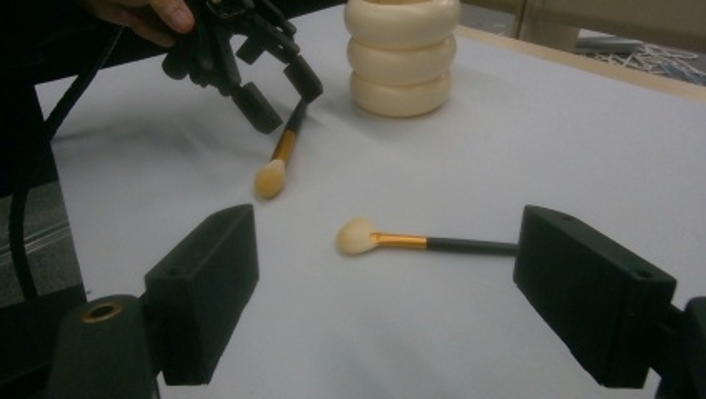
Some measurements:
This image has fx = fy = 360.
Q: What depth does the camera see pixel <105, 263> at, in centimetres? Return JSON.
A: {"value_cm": 23.7}
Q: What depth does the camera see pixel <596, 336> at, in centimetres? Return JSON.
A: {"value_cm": 7.3}
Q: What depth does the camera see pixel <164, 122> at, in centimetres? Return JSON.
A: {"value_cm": 37.3}
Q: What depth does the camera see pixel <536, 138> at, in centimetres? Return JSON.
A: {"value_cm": 31.4}
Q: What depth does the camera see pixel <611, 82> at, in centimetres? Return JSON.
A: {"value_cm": 38.2}
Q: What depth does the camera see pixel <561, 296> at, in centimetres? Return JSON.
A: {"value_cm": 8.2}
